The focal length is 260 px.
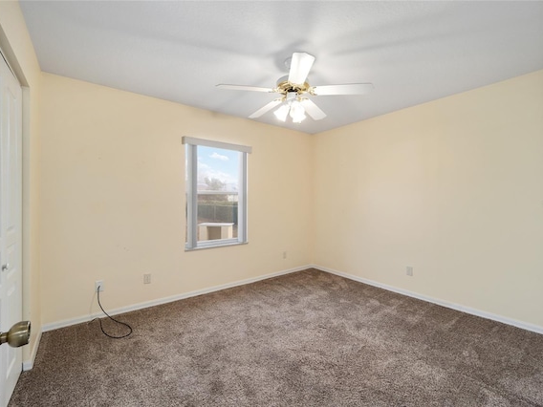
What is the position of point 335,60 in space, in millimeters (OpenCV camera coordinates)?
(540, -1216, 2202)

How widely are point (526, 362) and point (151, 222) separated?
364 centimetres

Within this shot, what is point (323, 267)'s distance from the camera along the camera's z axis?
14.7ft

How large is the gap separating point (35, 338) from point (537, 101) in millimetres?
4837

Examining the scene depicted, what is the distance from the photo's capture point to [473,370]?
6.24ft

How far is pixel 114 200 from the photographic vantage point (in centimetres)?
276

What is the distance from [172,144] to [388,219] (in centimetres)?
299

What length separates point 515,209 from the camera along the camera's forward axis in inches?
100

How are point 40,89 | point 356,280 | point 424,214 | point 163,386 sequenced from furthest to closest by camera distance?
point 356,280 > point 424,214 > point 40,89 > point 163,386

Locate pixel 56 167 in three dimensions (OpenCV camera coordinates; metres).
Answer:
(-2.04, -0.34, 2.45)

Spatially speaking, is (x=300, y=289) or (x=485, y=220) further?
(x=300, y=289)

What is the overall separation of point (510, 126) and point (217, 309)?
358cm

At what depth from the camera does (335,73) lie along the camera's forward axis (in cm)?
241

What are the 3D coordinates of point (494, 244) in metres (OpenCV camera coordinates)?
(2.30, 0.42, 2.67)

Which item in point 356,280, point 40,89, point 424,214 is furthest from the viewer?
point 356,280

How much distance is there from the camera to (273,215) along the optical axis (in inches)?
164

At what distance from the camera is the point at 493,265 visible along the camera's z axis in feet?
8.78

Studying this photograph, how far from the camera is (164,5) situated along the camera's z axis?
1.61 m

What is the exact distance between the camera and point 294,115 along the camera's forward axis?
2.36 metres

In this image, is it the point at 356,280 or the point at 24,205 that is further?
the point at 356,280

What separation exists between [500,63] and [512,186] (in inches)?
45.7

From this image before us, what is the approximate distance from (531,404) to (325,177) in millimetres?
3373
